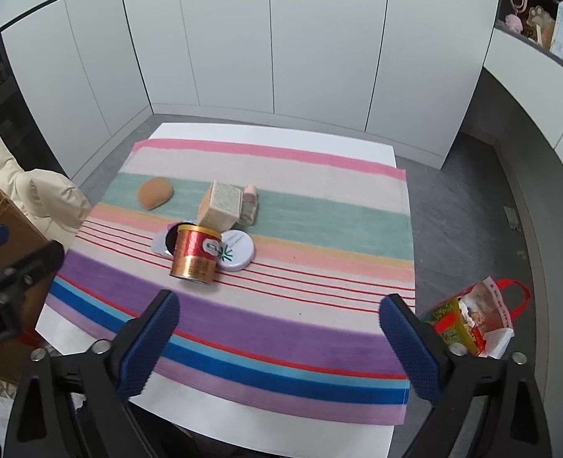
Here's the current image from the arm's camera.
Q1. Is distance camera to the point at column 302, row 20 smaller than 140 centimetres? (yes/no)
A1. Yes.

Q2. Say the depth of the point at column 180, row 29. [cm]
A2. 91.9

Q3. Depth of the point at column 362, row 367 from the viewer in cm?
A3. 25.2

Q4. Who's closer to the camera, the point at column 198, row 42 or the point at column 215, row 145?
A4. point at column 215, row 145

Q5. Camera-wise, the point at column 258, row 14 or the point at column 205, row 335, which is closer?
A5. point at column 205, row 335

